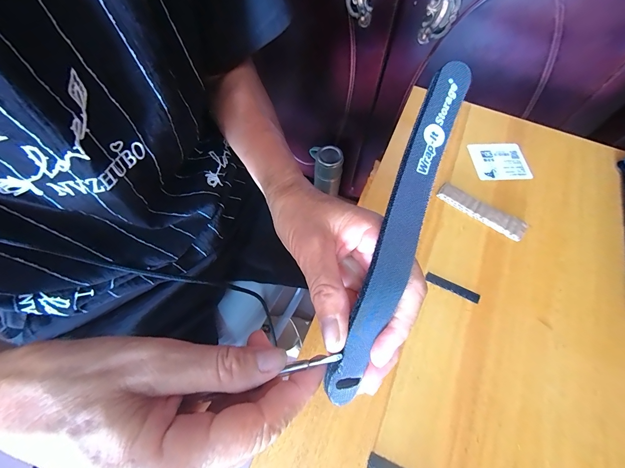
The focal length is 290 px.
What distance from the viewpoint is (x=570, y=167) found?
0.330 metres

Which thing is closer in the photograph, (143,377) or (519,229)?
(143,377)

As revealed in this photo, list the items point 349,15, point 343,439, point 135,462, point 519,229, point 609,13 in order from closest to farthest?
1. point 135,462
2. point 343,439
3. point 519,229
4. point 609,13
5. point 349,15

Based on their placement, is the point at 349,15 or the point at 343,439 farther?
the point at 349,15

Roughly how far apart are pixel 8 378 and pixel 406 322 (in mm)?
171

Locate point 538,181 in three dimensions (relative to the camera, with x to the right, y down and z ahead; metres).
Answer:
(0.246, -0.058, 0.315)

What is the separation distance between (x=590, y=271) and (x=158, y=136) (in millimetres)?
393

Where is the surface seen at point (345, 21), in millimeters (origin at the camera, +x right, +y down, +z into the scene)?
(53, -338, 461)

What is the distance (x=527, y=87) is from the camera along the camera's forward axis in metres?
0.425

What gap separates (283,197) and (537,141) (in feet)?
1.106

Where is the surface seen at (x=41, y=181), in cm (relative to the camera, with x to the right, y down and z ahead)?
(-16.2, -3.1, 17.3)

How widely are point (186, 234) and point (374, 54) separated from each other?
42.2 centimetres

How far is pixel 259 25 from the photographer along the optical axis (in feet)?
0.868

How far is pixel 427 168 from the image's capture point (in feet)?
0.534

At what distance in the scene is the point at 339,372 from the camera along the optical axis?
145mm

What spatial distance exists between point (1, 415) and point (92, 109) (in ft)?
0.499

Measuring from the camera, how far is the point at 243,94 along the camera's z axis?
283mm

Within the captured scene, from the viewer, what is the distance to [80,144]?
0.161 m

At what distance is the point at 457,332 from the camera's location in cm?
24.2

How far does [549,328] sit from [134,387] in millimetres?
298

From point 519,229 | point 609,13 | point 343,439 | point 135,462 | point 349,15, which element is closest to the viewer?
point 135,462

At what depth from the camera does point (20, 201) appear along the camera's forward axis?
182 millimetres
